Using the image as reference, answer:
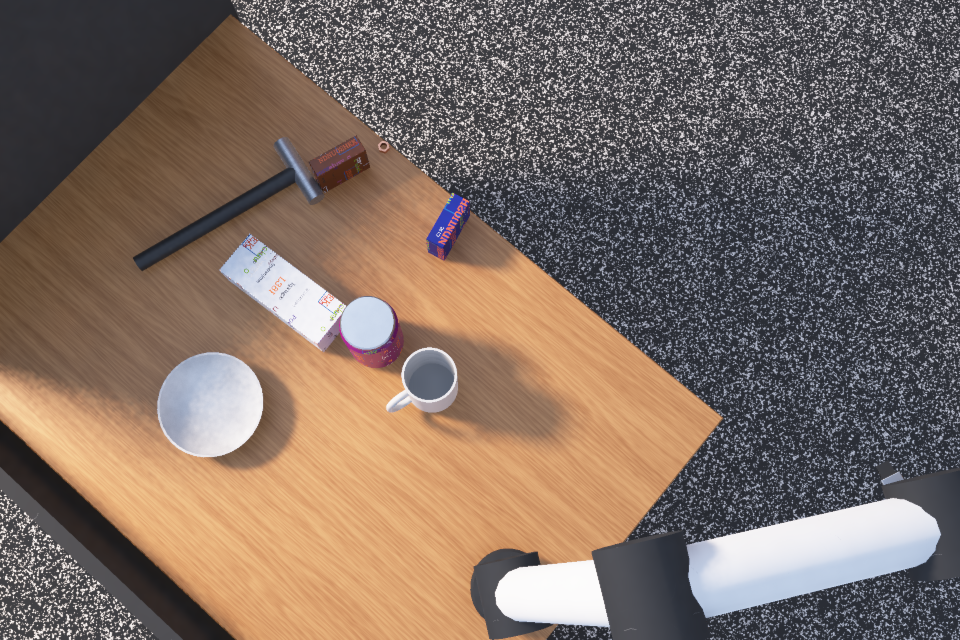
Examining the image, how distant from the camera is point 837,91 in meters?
2.463

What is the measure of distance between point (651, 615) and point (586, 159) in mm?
1738

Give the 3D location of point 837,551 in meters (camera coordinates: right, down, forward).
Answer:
(0.309, 0.200, 0.853)

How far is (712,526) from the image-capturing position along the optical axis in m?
2.231

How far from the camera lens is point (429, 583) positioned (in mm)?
1395

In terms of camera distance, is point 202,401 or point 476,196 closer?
point 202,401

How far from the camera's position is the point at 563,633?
217.9 cm

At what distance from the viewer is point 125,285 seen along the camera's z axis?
1.484 m

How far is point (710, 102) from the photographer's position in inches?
96.58

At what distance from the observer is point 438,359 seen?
4.651 feet

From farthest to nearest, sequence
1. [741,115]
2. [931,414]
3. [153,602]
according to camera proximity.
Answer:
[741,115] → [931,414] → [153,602]

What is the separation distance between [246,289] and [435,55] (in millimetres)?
1243

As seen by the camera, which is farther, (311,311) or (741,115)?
(741,115)

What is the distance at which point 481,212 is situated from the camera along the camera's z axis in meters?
2.386

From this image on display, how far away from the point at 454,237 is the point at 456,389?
234 mm

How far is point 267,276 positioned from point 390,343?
0.727 feet

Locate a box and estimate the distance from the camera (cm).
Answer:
(448,226), 143.5 cm

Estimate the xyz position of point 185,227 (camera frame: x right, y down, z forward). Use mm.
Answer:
(-443, -139, 1482)
